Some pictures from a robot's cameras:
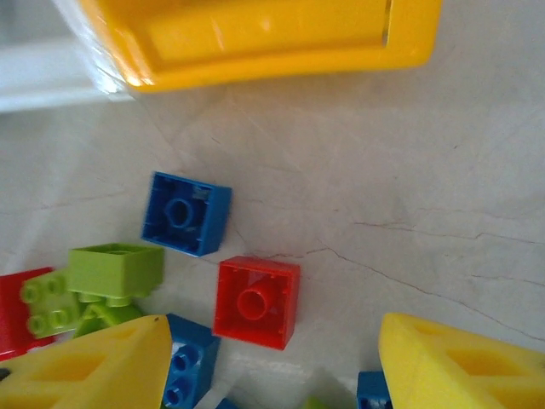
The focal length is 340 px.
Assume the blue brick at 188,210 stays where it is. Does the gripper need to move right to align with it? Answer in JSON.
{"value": false}

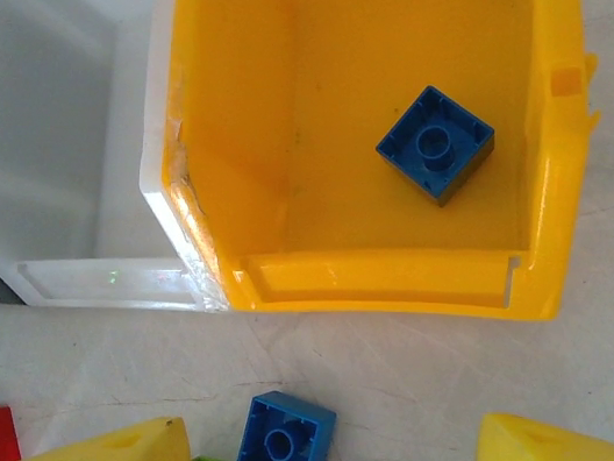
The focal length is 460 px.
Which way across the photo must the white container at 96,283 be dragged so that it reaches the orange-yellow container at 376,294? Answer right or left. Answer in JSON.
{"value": "right"}

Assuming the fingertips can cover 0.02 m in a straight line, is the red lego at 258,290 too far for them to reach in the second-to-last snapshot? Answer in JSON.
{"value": true}

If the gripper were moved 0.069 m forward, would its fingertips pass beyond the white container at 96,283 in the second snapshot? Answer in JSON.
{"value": false}

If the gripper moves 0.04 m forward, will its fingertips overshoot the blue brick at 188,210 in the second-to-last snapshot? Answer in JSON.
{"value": false}

